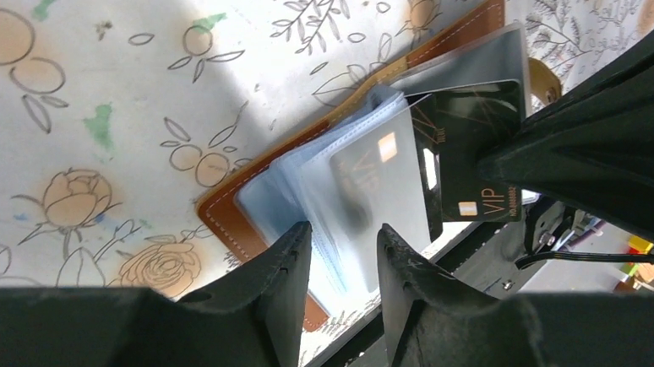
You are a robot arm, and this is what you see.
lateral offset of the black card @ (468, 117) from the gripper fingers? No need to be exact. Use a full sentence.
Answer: Relative to the jaws, the side-to-side position of the black card @ (468, 117) is 5 centimeters to the right.
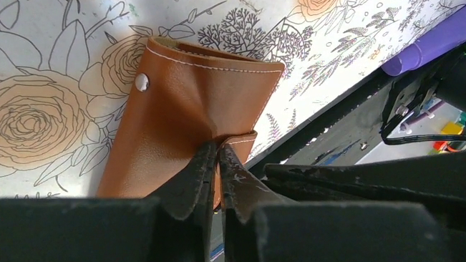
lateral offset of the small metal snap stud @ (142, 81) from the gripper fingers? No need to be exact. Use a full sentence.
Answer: Relative to the jaws, the side-to-side position of the small metal snap stud @ (142, 81) is 3 centimeters to the left.
